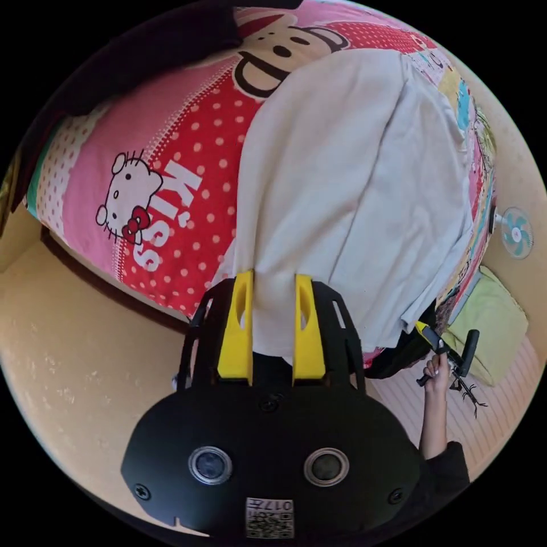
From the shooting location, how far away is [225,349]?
7.0 cm

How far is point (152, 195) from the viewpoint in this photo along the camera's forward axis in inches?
4.15

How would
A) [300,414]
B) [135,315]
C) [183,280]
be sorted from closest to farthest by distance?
[300,414] < [183,280] < [135,315]

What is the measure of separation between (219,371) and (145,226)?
0.141m

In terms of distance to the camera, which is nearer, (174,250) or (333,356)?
(333,356)

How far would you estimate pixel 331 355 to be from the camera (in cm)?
6.8

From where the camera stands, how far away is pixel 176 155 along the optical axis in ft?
0.318

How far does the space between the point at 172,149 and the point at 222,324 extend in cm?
14.8

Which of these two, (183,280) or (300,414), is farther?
(183,280)

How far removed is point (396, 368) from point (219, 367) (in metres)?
0.814

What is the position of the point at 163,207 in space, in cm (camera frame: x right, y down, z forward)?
(-10.0, -6.2, 11.4)

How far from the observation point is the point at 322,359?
6.7cm

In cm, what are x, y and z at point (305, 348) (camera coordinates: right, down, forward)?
(1.4, 3.3, 7.2)

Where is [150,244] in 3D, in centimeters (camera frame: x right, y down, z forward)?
(-12.0, -3.2, 12.3)

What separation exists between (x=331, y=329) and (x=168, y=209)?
157mm

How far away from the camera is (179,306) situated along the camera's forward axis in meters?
0.168

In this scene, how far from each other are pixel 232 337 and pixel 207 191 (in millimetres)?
118

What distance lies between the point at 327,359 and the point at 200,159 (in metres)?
0.168

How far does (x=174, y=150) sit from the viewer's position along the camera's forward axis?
0.094 meters

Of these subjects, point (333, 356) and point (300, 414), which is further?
point (333, 356)

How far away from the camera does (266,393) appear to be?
0.049 meters

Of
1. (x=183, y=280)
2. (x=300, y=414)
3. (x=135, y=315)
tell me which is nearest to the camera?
(x=300, y=414)

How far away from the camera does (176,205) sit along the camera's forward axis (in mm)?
117
